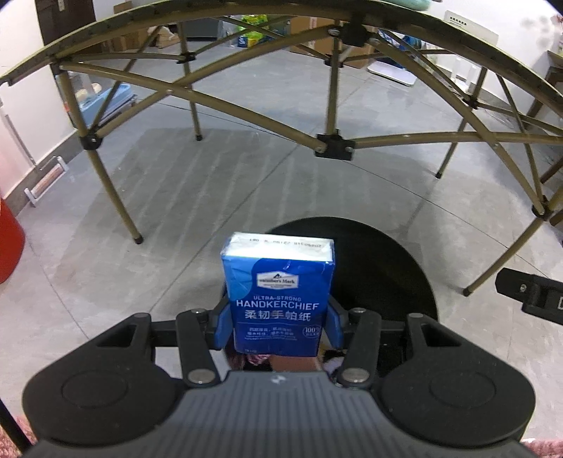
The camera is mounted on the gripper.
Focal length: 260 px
[request] From this vantage point, how far off is point (x=201, y=172)?
[reply] In this image, the depth of point (x=201, y=172) is roughly 73.5 centimetres.
[request] Could you estimate how far point (x=253, y=261) is from the camera?
[reply] Point (x=253, y=261) is at a depth of 11.8 centimetres.
[request] Okay, point (x=180, y=284) versus point (x=379, y=198): which one's closer to the camera?
[reply] Of point (x=180, y=284) and point (x=379, y=198), nearest the camera position is point (x=180, y=284).
[request] Find which of point (x=407, y=33) and point (x=102, y=62) lies farther from the camera.
[reply] Of point (x=407, y=33) and point (x=102, y=62), the one with the larger depth is point (x=102, y=62).
[request] Depth estimate for point (x=201, y=148), please.
[reply] In this image, the depth of point (x=201, y=148) is roughly 80.3 centimetres.
